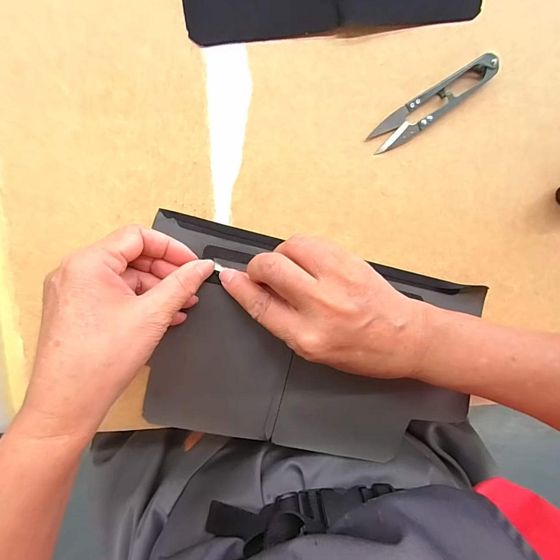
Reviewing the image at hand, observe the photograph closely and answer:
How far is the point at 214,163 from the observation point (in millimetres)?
244

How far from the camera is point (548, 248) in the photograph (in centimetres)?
26.9

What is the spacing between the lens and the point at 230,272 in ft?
0.82

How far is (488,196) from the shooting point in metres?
0.26

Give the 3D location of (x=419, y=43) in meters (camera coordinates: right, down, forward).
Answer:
(0.103, -0.175, 0.244)

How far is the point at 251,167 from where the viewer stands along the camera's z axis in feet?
0.81

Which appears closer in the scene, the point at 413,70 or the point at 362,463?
the point at 413,70

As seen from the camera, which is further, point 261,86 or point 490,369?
point 261,86

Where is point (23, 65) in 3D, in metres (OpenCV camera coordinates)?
(-0.177, -0.149, 0.228)

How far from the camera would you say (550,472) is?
391 mm

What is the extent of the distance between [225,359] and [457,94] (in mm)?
267

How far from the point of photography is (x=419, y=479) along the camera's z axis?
0.29m

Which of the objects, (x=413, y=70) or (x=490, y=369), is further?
(x=413, y=70)

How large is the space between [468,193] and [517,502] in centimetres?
22.4

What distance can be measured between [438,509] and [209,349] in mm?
188

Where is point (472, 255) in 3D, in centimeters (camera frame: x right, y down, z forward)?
(15.4, -2.0, 26.4)

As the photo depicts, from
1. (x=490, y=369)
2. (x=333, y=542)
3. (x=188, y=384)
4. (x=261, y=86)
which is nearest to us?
(x=333, y=542)

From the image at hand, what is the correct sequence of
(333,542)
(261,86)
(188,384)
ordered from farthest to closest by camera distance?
1. (188,384)
2. (261,86)
3. (333,542)

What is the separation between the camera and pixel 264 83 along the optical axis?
240mm

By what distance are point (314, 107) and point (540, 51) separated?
0.590 ft

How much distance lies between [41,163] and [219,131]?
0.426 ft

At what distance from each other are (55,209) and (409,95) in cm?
27.5

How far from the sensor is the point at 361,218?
25.6cm
